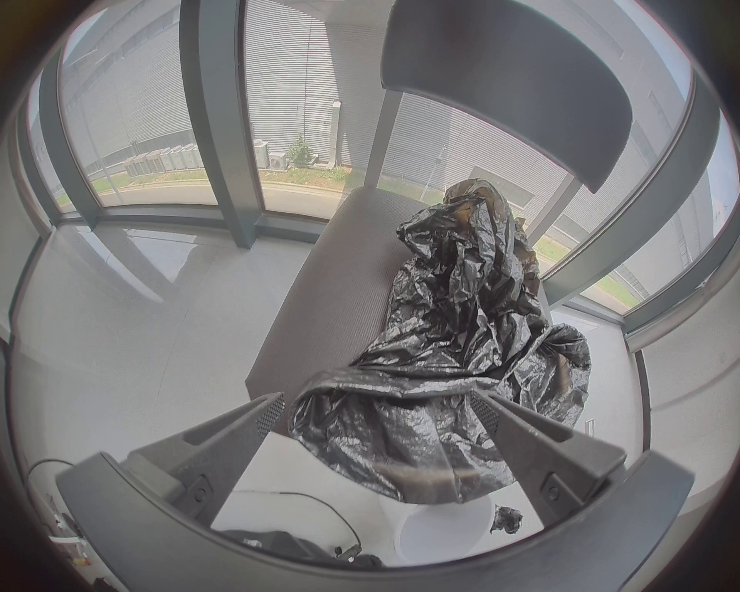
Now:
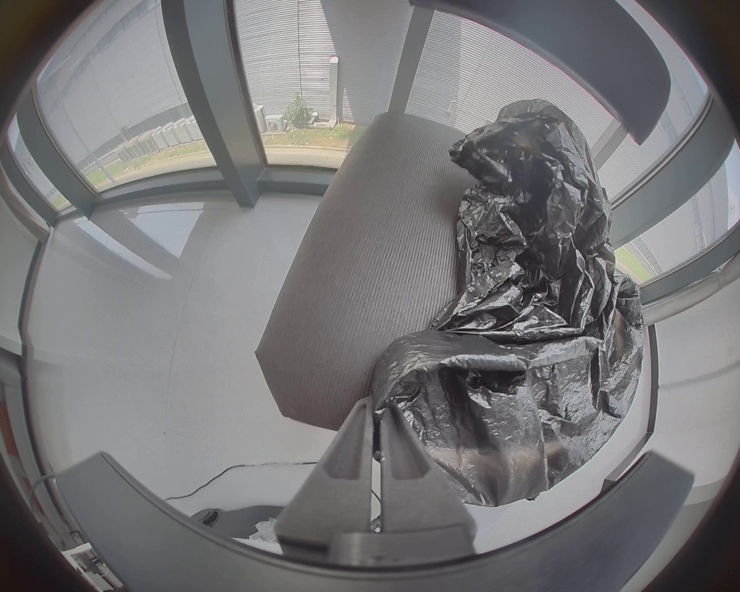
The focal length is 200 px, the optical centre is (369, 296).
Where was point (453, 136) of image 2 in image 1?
[410, 210]
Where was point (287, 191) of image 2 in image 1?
[281, 236]
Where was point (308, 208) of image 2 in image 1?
[300, 255]
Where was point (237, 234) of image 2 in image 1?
[233, 272]
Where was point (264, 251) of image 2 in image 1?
[256, 291]
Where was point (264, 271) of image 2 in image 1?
[255, 310]
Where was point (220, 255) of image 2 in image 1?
[215, 290]
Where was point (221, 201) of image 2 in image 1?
[220, 239]
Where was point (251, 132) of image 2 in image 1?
[252, 181]
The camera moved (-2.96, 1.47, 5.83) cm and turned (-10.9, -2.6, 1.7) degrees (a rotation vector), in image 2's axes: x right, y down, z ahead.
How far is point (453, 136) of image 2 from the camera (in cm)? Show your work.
Match in image 1: (410, 210)
Lens distortion: too large to triangulate
Depth ~ 19.8 cm
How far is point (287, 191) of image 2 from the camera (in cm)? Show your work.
Match in image 1: (281, 236)
Lens distortion: too large to triangulate
Depth ~ 65.0 cm
